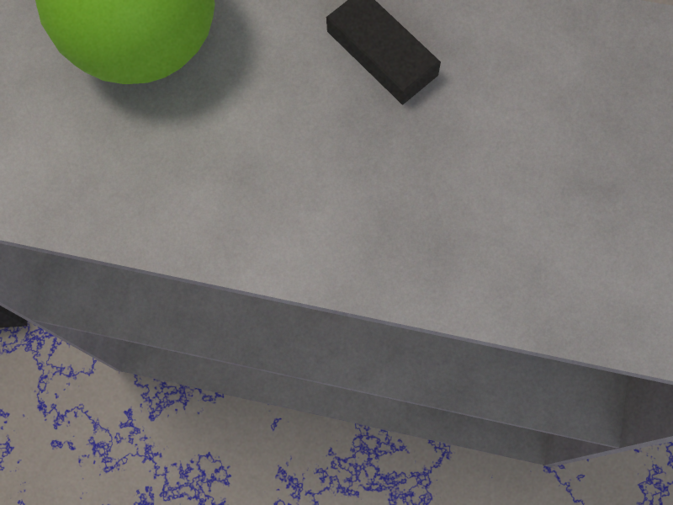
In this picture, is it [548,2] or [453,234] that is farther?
[548,2]

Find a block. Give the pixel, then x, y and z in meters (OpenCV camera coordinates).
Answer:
(383,47), at (0.023, -0.102, 0.404)

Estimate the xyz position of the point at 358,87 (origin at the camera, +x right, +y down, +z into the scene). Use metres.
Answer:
(0.011, -0.084, 0.415)

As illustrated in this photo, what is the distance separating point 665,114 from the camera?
40.6 cm

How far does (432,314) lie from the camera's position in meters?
0.378

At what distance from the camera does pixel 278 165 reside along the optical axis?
1.322 ft

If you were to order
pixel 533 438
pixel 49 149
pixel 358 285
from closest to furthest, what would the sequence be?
pixel 358 285
pixel 49 149
pixel 533 438

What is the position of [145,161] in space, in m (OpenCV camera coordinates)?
(-0.095, -0.046, 0.406)

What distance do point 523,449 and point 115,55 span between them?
0.644 meters

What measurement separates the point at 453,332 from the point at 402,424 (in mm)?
513

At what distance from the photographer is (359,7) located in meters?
0.411

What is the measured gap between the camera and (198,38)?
0.384 m

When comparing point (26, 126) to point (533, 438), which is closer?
point (26, 126)

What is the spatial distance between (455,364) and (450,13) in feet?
0.965

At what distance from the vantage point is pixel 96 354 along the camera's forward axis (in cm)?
80.7

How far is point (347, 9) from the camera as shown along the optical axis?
411mm

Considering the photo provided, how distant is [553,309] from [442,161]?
0.089m

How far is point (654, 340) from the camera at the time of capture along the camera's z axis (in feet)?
1.221
